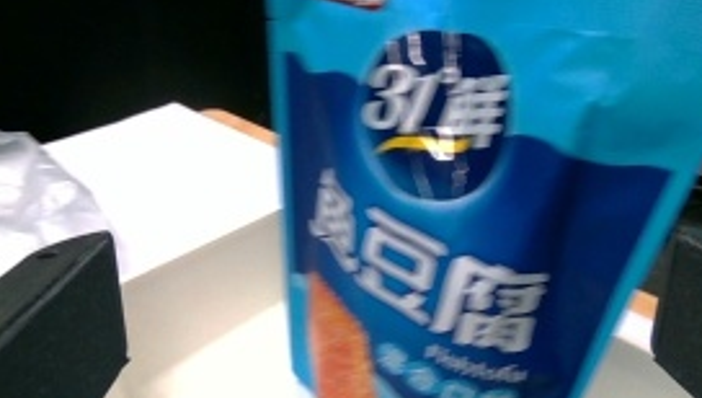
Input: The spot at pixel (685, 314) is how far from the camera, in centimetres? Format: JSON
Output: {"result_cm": 8.5}
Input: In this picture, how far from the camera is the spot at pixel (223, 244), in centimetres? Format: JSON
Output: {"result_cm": 35.4}
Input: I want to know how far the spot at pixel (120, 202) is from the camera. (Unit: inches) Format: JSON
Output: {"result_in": 21.1}
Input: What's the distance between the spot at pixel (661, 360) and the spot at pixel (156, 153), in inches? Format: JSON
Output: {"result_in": 23.9}
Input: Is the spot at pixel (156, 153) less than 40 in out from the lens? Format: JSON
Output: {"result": true}
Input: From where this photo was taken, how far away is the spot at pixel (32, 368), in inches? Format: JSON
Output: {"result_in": 2.6}
